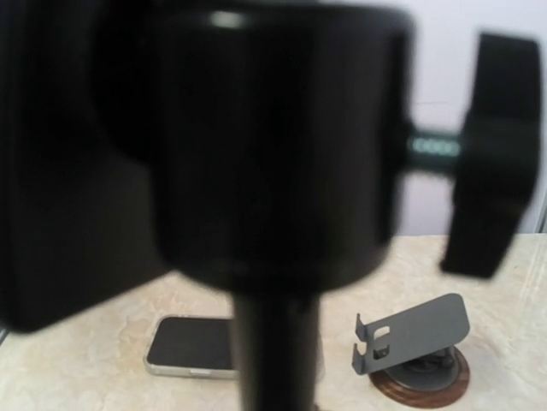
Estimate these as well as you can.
the point at column 91, row 363 distance from lens: 36.4 centimetres
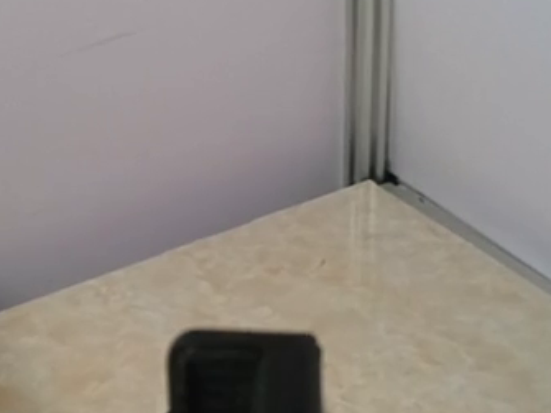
the point at column 97, row 194 distance from lens: 69.7 centimetres
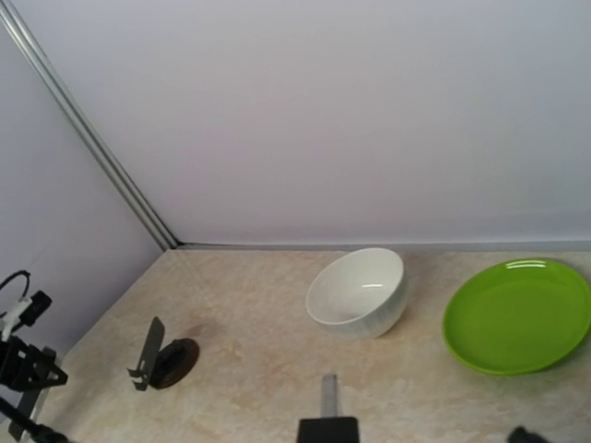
the point at column 514, row 389 distance from lens: 38.4 centimetres
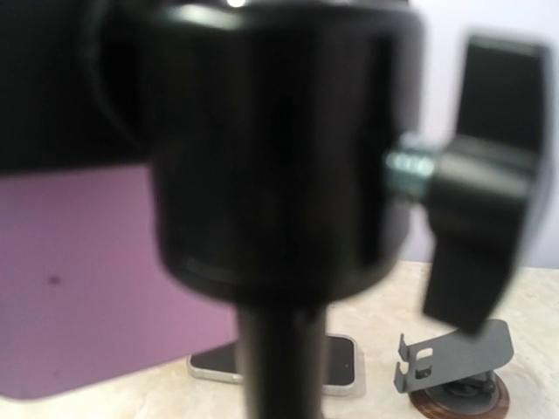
the point at column 410, row 260 distance from lens: 63.5 centimetres
